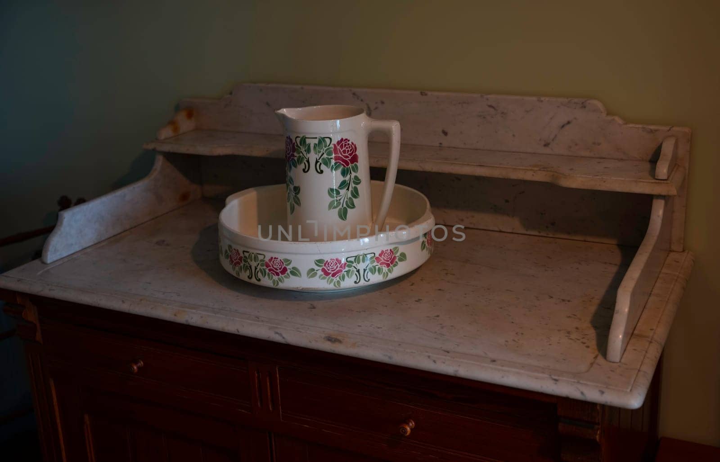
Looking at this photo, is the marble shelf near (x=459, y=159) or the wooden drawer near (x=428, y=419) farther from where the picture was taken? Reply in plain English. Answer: The marble shelf is the farther one.
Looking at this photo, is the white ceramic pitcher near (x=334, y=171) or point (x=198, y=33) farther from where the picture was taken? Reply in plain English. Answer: Point (x=198, y=33) is the farther one.
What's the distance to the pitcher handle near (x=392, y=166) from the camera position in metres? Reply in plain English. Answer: About 1.93m from the camera.
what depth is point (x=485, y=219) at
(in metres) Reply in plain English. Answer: Point (x=485, y=219) sits about 2.20m away.
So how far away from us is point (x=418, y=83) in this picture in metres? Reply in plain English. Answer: Its depth is about 2.21m.
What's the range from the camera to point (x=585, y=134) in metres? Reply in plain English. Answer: That's 2.05m.
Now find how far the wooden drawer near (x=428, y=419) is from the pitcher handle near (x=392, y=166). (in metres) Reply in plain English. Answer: Close to 0.45m.
